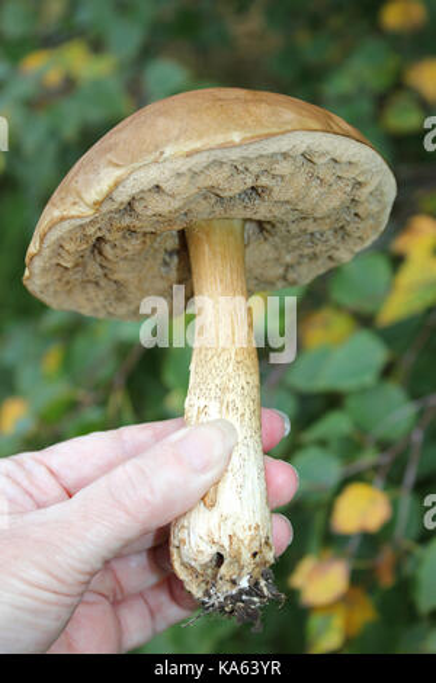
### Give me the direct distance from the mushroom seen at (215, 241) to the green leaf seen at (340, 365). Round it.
about 4 inches

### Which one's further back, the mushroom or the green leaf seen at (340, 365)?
the green leaf

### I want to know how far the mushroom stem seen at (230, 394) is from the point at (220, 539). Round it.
about 2 inches

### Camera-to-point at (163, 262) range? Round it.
about 14 inches

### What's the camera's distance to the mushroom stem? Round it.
about 13 inches

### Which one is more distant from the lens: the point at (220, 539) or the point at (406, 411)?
the point at (406, 411)

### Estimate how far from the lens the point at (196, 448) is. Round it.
about 12 inches

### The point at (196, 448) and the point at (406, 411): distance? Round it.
about 5 inches

